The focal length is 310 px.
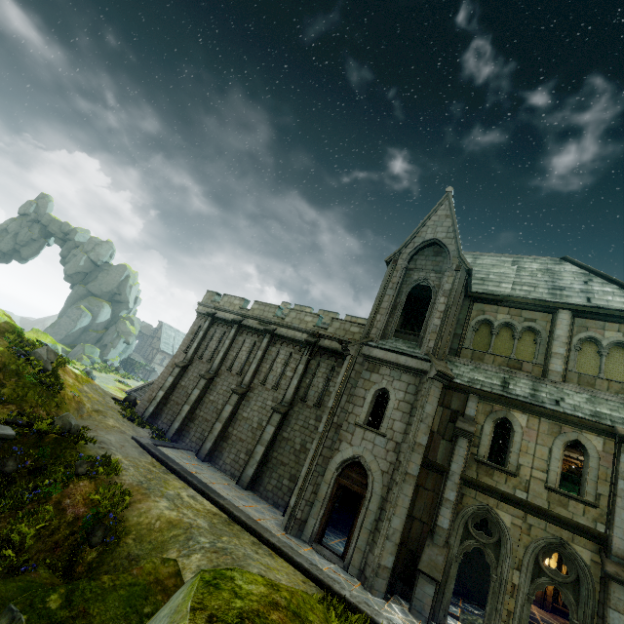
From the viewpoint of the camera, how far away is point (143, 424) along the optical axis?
64.8 ft

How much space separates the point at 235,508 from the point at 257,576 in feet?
38.5

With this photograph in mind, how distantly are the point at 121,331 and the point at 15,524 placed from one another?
57.0 m

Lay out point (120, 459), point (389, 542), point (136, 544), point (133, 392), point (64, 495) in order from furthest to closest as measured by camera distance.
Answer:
point (133, 392)
point (120, 459)
point (389, 542)
point (64, 495)
point (136, 544)

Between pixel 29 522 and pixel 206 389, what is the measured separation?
1248 cm

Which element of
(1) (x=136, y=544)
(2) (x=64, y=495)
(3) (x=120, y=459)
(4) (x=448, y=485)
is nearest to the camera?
(1) (x=136, y=544)

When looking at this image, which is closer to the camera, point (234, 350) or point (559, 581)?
point (559, 581)

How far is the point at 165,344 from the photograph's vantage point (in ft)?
233

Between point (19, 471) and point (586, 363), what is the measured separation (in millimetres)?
32213

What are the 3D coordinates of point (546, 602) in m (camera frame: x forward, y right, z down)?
(19.06, 14.33, 17.72)

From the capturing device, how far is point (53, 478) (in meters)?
10.5

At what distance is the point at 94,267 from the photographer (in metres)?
60.0

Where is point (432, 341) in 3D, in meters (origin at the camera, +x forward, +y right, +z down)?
(14.55, 5.61, 1.39)

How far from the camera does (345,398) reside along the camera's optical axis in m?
14.8

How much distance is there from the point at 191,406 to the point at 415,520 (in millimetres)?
14778

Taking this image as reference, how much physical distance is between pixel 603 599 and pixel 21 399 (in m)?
22.3

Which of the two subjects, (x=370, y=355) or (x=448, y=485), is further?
(x=370, y=355)

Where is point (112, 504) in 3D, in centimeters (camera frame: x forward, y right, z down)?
(1016, -650, 627)

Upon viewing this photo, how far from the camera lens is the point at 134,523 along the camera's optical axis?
10.0m

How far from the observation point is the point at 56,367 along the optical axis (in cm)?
1736

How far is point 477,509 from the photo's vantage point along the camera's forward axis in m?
11.8

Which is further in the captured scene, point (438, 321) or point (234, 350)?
point (234, 350)

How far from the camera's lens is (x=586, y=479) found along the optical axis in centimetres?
1100
